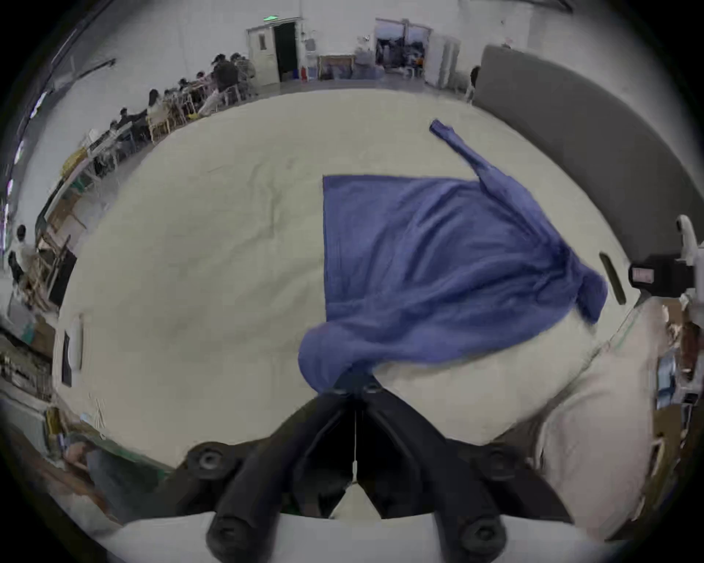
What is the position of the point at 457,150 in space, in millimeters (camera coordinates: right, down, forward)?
(271, -343, 427)

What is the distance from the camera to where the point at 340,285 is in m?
0.239

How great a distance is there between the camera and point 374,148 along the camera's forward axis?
15.82 inches

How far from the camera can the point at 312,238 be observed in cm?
27.1

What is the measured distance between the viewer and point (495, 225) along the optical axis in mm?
289

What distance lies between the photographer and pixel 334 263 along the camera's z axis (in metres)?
0.251

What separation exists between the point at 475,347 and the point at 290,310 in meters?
0.217

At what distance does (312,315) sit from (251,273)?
0.325ft

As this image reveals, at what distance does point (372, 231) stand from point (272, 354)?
0.639 feet

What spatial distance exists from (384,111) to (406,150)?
1.151 ft

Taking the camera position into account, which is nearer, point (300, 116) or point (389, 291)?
point (389, 291)

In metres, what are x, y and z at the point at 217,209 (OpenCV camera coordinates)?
(-0.238, -0.128, 0.306)

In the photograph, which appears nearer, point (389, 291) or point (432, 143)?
point (389, 291)

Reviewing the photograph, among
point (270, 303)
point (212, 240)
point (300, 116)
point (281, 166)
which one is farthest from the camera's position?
point (300, 116)

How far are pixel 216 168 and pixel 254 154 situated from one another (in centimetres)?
10.1

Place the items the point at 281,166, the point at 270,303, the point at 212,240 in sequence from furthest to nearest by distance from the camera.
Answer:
the point at 281,166, the point at 212,240, the point at 270,303

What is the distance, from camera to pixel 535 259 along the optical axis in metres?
0.248

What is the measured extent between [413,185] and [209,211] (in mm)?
362

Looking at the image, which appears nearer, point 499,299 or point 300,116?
point 499,299

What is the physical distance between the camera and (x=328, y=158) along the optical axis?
1.240 feet

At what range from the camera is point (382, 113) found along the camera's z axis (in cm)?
55.4

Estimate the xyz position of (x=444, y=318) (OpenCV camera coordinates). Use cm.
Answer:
(10.6, 4.2, 22.5)

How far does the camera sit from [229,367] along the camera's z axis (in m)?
0.187
